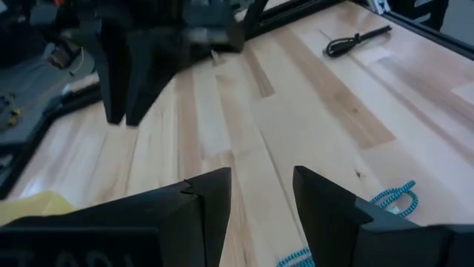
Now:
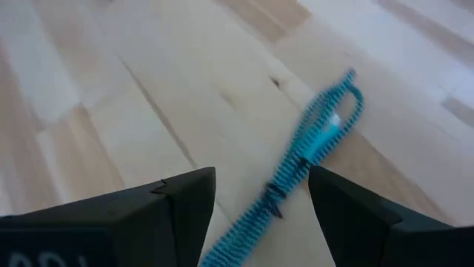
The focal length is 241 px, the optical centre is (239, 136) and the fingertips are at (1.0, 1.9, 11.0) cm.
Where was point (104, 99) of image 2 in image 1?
[245, 152]
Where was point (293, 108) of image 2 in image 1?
[365, 194]
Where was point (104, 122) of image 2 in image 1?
[242, 166]
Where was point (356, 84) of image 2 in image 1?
[413, 191]
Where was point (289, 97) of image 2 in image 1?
[365, 186]
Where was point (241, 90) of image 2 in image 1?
[333, 173]
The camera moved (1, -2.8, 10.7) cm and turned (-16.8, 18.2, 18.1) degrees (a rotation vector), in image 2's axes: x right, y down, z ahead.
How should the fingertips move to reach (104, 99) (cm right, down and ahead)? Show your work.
Match in image 1: (245, 152)
Lens distortion: small
Corrected for the turn = (245, 152) rotated by (16.8, -18.2, -18.1) degrees = (160, 90)
Parallax in x = 160 - 104 = 56 px
Pixels from centre = 160 - 239 = -79 px
Depth = (focal length * move right - pixels from centre * move ahead) / parallax = (241 * 1 - (-79) * 10.7) / 56 = (241 - (-845.3)) / 56 = 1086.3 / 56 = 19.4 cm
Right of the camera ≈ -11.0 cm
Down from the camera ≈ -3.0 cm
Offset = (right, down, depth) - fingertips = (-11.0, -3.0, 19.4) - (1.0, 1.9, 11.0) = (-12.0, -4.9, 8.4) cm
Is that point where the fingertips would close? no
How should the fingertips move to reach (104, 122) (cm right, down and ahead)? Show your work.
Match in image 1: (242, 166)
Lens distortion: small
Corrected for the turn = (242, 166) rotated by (16.8, -18.2, -18.1) degrees = (162, 105)
Parallax in x = 162 - 104 = 58 px
Pixels from centre = 162 - 239 = -77 px
Depth = (focal length * move right - pixels from centre * move ahead) / parallax = (241 * 1 - (-77) * 10.7) / 58 = (241 - (-823.9)) / 58 = 1064.9 / 58 = 18.4 cm
Right of the camera = (x - centre x) * depth / focal length = (104 - 239) * 18.4 / 241 = -10.3 cm
Down from the camera = (y - centre y) * depth / focal length = (122 - 136) * 18.4 / 241 = -1.1 cm
Offset = (right, down, depth) - fingertips = (-10.3, -1.1, 18.4) - (1.0, 1.9, 11.0) = (-11.3, -3.0, 7.4) cm
Is that point where the fingertips would close? no
